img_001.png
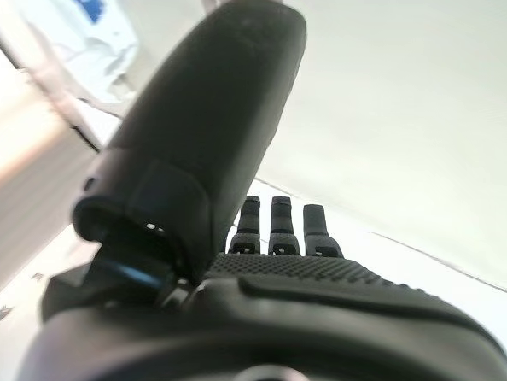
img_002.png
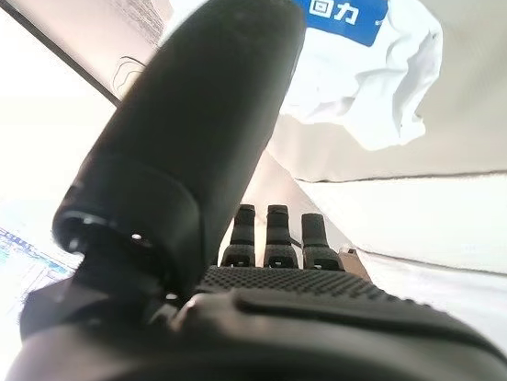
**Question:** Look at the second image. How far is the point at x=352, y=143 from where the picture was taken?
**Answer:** 547 mm.

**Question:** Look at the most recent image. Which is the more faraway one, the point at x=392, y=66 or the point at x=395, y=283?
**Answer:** The point at x=395, y=283.

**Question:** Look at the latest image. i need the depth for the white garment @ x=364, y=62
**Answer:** 387 mm.

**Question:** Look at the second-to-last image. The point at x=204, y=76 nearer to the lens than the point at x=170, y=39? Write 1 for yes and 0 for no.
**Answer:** 1

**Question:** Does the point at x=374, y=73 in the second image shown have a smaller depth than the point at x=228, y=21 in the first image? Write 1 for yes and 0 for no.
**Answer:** 0

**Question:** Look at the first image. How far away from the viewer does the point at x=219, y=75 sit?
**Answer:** 60 mm.

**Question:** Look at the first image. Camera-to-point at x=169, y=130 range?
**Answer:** 53 mm.

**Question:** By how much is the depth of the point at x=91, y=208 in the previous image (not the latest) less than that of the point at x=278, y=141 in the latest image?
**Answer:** 642 mm.

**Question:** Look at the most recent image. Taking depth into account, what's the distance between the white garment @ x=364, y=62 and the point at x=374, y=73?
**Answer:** 20 mm.

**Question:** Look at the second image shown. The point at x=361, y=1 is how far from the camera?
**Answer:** 336 mm.

